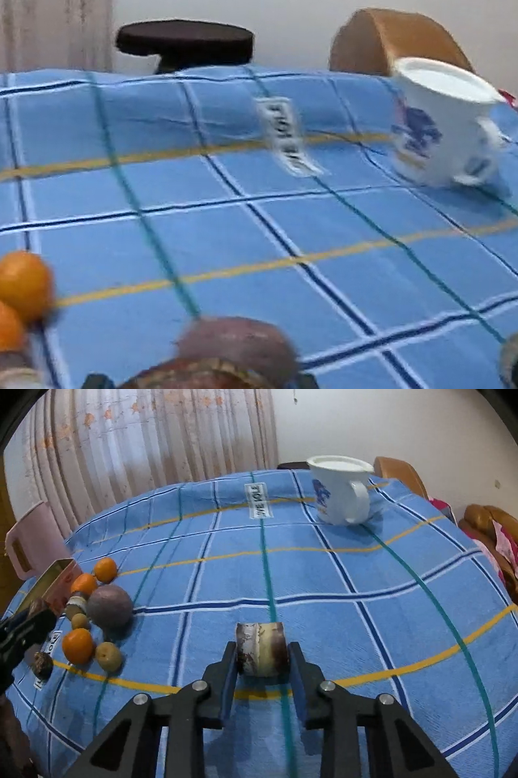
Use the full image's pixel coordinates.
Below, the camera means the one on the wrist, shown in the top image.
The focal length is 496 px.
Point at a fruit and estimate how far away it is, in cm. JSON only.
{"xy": [242, 347], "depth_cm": 17.3}
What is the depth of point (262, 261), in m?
0.291
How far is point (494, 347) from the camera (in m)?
0.235
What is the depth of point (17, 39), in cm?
166.1
